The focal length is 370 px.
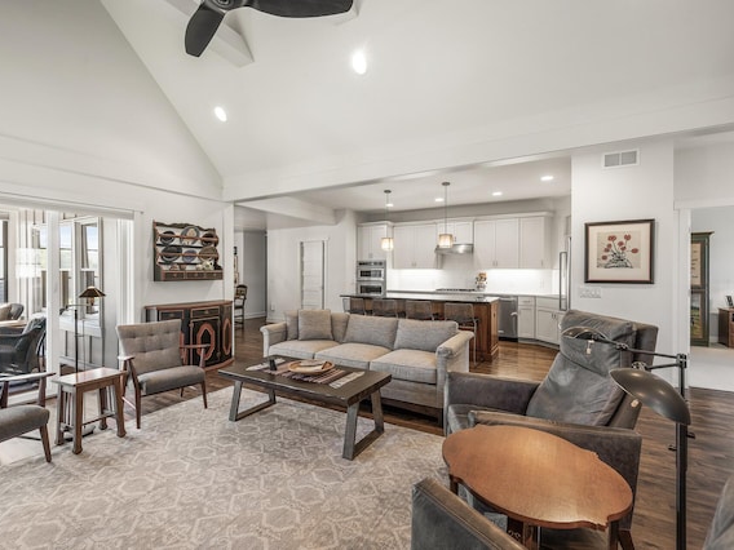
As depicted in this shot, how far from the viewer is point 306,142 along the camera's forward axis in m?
4.62

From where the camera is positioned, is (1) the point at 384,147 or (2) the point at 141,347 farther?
(1) the point at 384,147

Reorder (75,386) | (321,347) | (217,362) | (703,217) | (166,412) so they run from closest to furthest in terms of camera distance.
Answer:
(75,386) < (166,412) < (321,347) < (217,362) < (703,217)

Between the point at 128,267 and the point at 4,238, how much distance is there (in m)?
2.52

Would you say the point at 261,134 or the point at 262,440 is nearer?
the point at 262,440

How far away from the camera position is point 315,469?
2.55 meters

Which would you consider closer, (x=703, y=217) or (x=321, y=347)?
(x=321, y=347)

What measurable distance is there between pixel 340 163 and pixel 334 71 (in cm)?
115

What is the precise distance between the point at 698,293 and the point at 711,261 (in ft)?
2.08

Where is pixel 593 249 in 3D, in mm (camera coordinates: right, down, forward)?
(2562, -286, 4201)

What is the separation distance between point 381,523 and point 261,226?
834cm

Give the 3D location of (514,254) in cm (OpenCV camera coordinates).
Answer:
(297, -40, 745)

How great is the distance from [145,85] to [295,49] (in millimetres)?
2223

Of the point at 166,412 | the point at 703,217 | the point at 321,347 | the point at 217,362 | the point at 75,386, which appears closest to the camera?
the point at 75,386

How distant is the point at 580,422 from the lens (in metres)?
2.05

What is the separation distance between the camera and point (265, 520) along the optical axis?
204 cm

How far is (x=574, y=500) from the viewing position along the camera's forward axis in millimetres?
1285

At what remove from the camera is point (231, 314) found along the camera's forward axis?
564cm

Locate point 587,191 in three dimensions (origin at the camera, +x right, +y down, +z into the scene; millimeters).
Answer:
(2500, -948, 4220)

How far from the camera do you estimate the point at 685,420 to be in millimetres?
1039

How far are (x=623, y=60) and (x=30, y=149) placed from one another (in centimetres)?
542

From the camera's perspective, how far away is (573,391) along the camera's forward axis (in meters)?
2.25

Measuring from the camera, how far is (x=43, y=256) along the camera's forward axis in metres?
4.38
